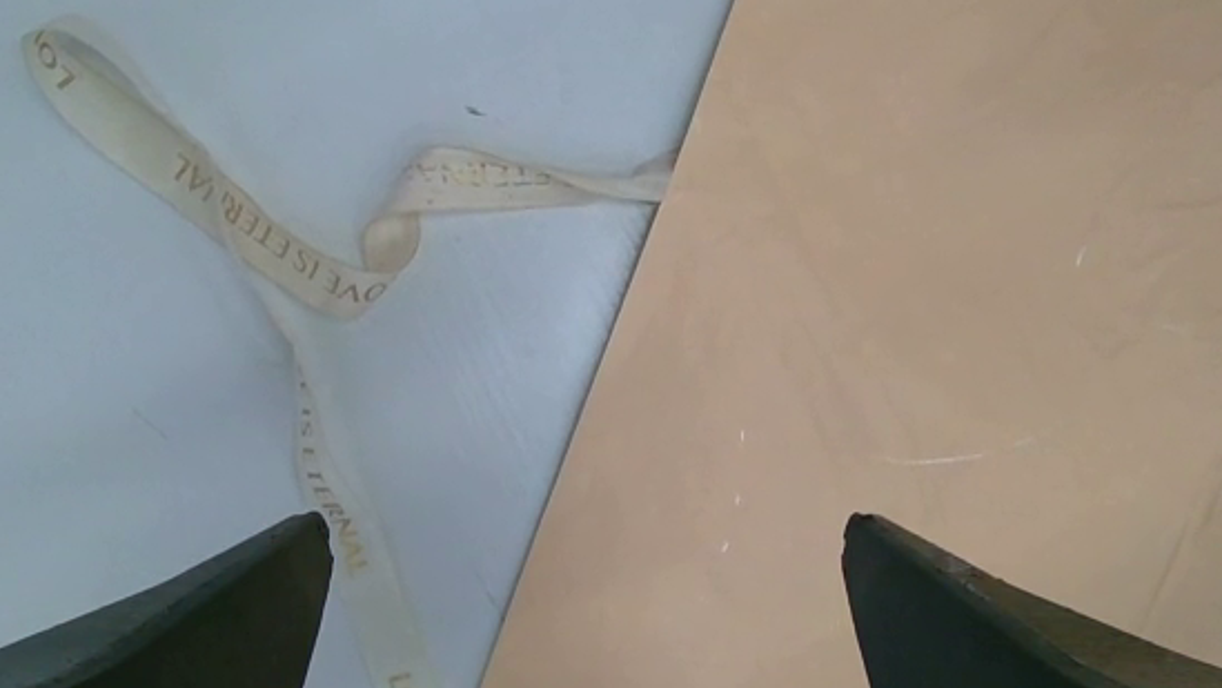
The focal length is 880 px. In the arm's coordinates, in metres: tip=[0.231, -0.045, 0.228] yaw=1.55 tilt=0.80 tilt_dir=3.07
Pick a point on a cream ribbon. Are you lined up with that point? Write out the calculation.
Cream ribbon: at (94, 85)
Spot straight below the gripper: (565, 424)
Error right in the image ≈ -0.179 m
Error up in the image ≈ 0.130 m
Image right, in the arm's axes = (cos(yaw), sin(yaw)) = (cos(1.55), sin(1.55)) = (0.021, 1.000)
Image up, in the arm's axes = (-sin(yaw), cos(yaw)) = (-1.000, 0.021)
Move = error right · image right + error up · image up = -0.179 · (0.021, 1.000) + 0.130 · (-1.000, 0.021) = (-0.134, -0.176) m
New position = tip + move = (0.231, -0.045) + (-0.134, -0.176) = (0.097, -0.221) m
Length of the move = √((-0.134)² + (-0.176)²) = 0.221 m
Lined up (within 0.02 m)? 0.221 ≥ 0.02, so no
